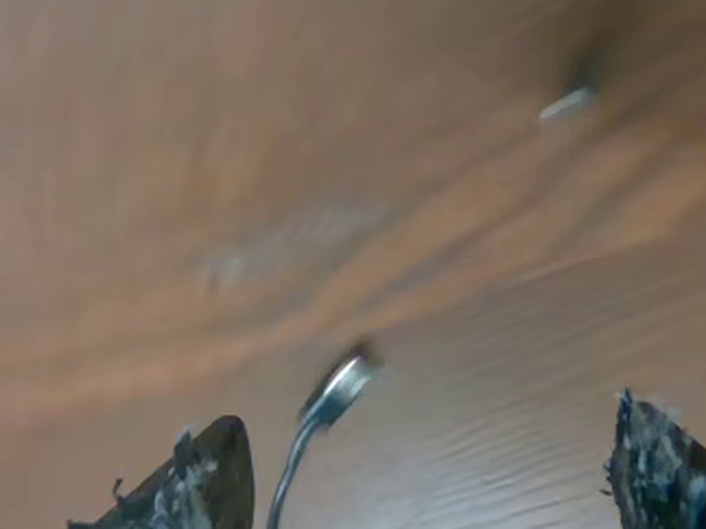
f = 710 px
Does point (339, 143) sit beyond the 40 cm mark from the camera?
no
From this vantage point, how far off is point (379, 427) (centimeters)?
Looks like 27.6 cm.
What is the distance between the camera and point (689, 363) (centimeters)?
Depth: 24.0 cm.
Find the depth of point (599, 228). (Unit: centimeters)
Maybe 25.4 cm.
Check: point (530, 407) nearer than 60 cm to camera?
yes
